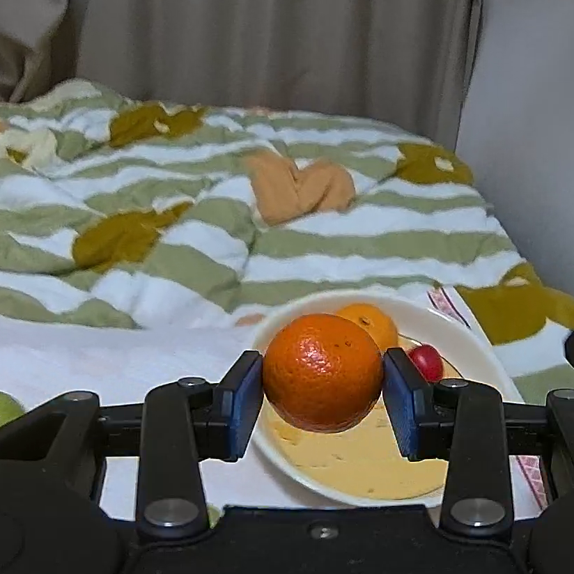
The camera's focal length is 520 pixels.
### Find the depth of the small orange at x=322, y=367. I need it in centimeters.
The depth is 13.3 cm.

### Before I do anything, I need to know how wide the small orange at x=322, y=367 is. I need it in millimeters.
The small orange at x=322, y=367: about 32 mm.

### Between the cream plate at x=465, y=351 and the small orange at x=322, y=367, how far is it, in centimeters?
It comes to 30.3 cm.

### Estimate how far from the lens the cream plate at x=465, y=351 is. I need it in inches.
16.0 in from the camera.

